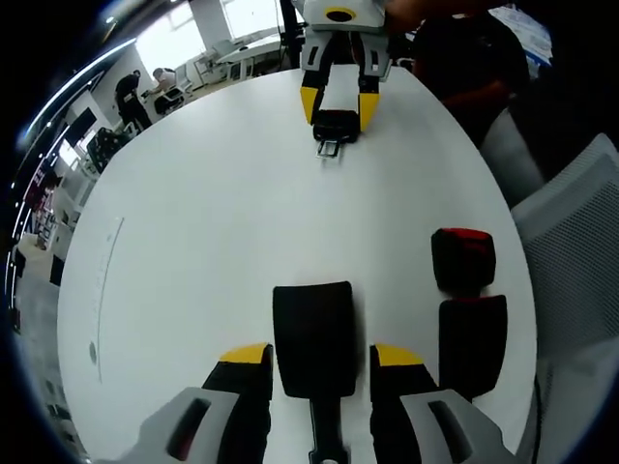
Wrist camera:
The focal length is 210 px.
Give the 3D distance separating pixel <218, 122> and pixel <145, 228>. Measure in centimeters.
23.0 cm

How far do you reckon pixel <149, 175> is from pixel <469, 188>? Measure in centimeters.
49.7 cm

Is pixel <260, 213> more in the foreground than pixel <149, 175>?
yes

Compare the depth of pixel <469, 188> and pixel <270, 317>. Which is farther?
pixel <469, 188>

